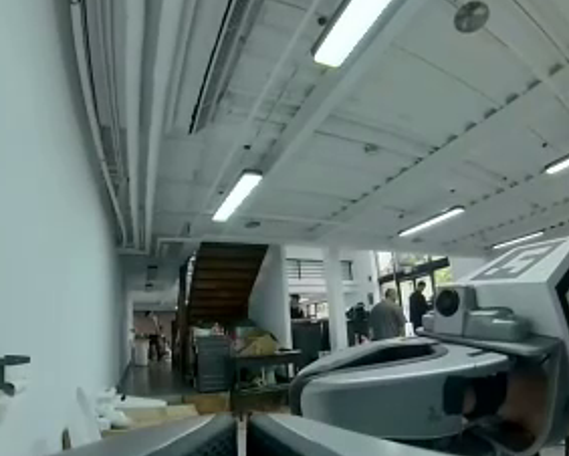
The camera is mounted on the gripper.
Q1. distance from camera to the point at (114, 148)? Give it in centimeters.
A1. 229.7 cm.

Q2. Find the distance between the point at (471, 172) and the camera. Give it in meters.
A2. 3.831 m.

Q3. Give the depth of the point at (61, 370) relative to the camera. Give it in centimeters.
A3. 131.2 cm.

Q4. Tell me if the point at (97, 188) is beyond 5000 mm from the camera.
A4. No.

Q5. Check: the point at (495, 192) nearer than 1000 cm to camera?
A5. Yes.

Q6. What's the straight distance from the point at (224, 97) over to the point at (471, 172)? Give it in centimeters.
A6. 330.8 cm.

